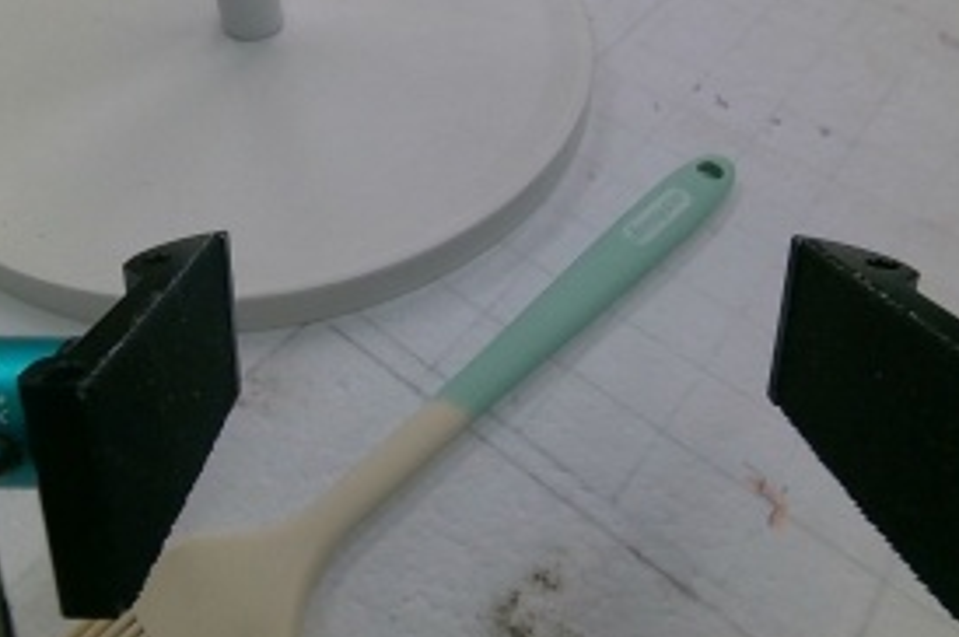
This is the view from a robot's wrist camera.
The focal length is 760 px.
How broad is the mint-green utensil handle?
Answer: Maybe 0.013 m.
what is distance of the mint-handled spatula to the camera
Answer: Roughly 0.132 m.
